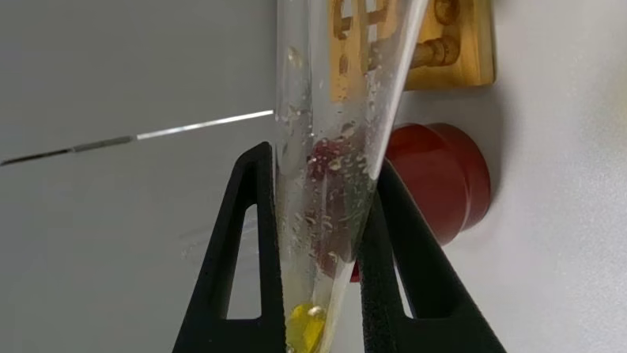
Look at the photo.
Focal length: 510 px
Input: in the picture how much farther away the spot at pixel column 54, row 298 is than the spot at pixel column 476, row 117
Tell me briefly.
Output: It's 8.2cm farther away.
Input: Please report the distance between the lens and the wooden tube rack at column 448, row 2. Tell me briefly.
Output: The camera is 28.8cm from the wooden tube rack at column 448, row 2.
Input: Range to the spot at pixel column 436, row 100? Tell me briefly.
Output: 32.9cm or so.
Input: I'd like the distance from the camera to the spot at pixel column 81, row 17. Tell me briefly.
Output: Estimated at 37.7cm.
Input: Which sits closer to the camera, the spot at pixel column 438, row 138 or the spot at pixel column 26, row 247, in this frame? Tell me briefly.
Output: The spot at pixel column 438, row 138 is in front.
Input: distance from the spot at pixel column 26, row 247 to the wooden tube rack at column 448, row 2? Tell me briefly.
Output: 34.2cm
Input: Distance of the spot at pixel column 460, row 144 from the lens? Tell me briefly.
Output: Its depth is about 30.3cm.
